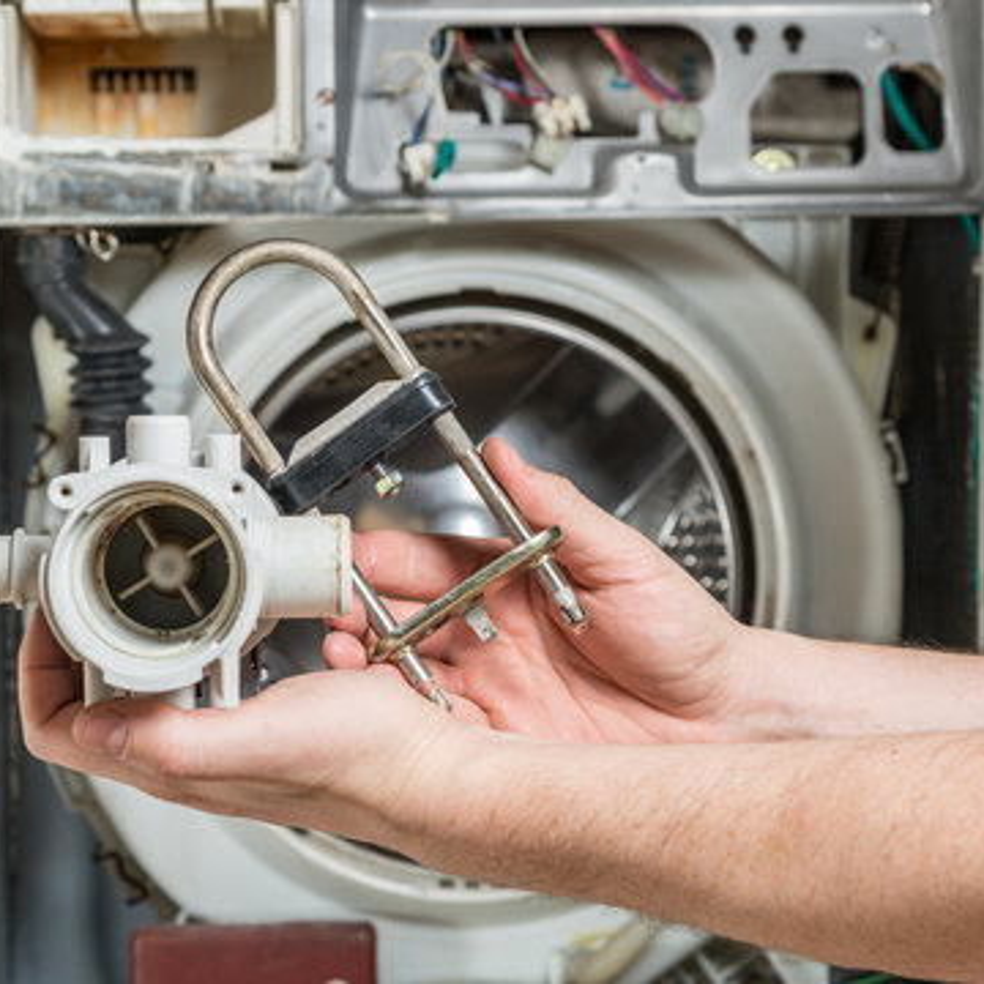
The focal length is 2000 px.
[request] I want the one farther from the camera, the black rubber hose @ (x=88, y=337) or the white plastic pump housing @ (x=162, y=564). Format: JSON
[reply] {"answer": "black rubber hose"}
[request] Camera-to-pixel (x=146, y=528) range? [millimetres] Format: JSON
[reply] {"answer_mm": 802}
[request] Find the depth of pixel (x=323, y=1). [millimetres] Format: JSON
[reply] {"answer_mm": 1040}
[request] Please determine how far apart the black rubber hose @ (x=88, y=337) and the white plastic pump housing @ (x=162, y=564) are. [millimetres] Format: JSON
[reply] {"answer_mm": 322}
